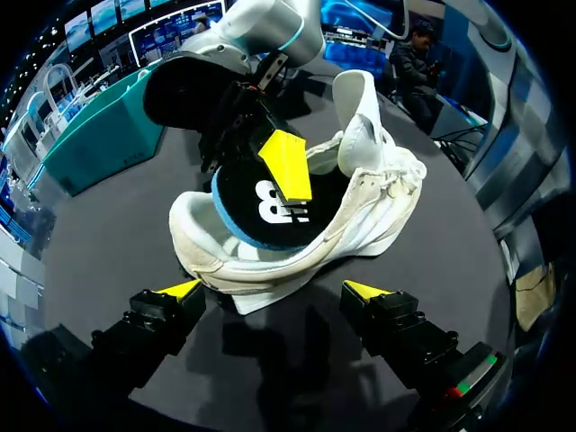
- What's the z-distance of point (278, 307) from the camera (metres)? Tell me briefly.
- Along the camera's viewing axis, point (278, 307) is 0.169 m out.
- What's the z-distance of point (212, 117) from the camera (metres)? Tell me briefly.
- Along the camera's viewing axis, point (212, 117) is 0.140 m out.
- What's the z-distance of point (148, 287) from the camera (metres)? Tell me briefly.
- Along the camera's viewing axis, point (148, 287) is 0.172 m out.
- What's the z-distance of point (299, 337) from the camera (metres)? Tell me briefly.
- Along the camera's viewing axis, point (299, 337) is 0.153 m out.
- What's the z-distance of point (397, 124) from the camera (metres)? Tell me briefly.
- Along the camera's viewing axis, point (397, 124) is 0.343 m out.
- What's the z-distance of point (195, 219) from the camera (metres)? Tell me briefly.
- Along the camera's viewing axis, point (195, 219) is 0.097 m out.
